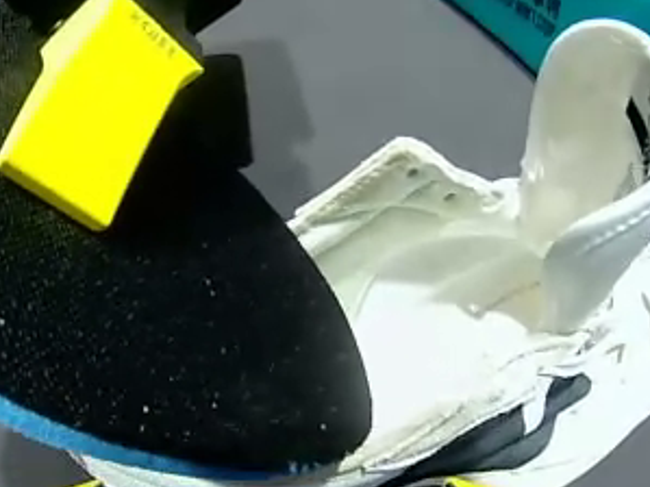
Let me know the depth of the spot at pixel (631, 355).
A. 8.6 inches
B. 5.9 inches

B.

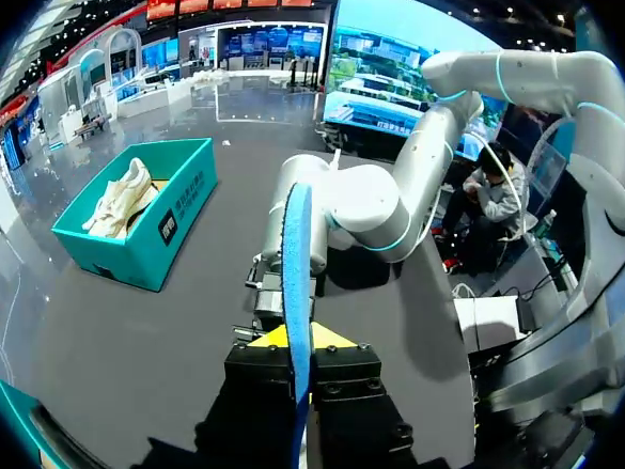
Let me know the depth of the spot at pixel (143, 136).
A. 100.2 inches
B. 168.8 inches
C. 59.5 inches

A.

